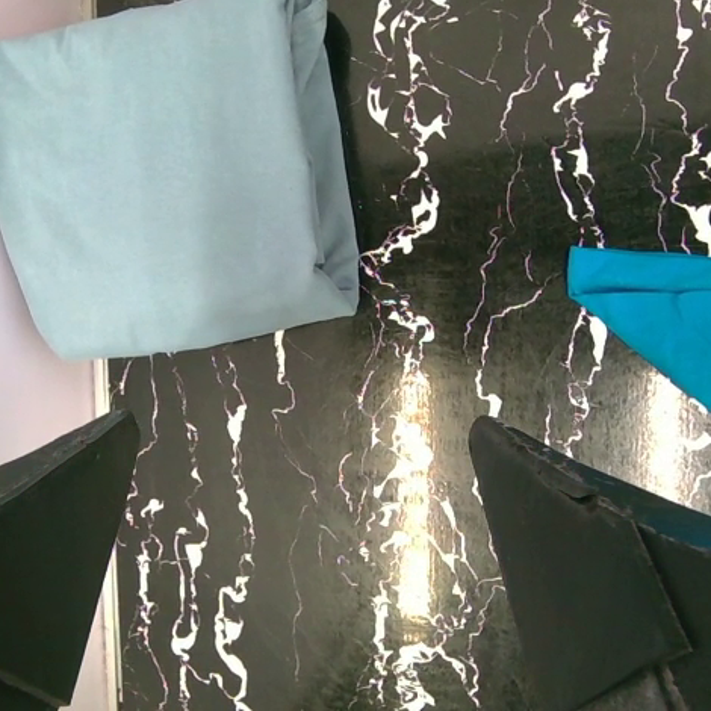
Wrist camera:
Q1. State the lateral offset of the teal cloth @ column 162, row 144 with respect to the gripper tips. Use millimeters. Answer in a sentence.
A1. Seen from the wrist camera, the teal cloth @ column 162, row 144 is offset from the fingertips by 89 millimeters left.

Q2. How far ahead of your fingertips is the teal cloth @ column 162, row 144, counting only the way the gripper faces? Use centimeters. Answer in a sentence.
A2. The remaining forward travel before the fingers are even with the teal cloth @ column 162, row 144 is 24.3 centimeters.

